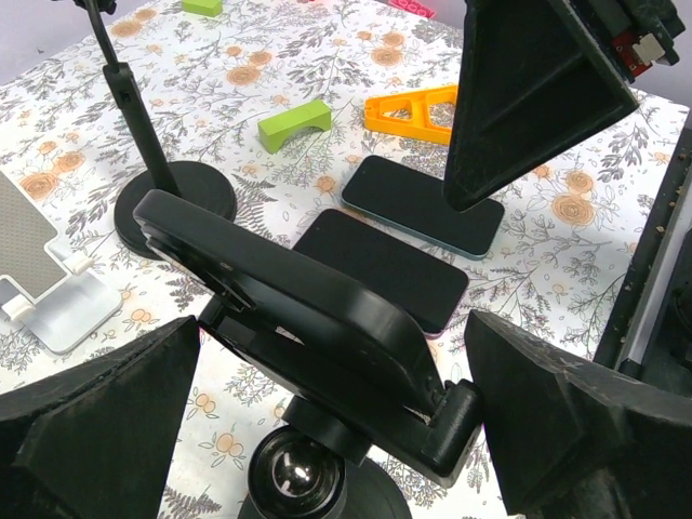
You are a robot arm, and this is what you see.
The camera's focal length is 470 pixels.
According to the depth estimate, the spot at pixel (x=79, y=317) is 37.1 cm from the camera.
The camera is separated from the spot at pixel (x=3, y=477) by 6.0 cm.
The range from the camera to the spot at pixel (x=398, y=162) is 48.5 cm.
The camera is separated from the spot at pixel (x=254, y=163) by 48.2 cm.
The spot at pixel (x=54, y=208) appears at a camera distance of 44.7 cm.
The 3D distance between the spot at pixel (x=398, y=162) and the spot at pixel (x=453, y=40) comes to 24.7 cm.
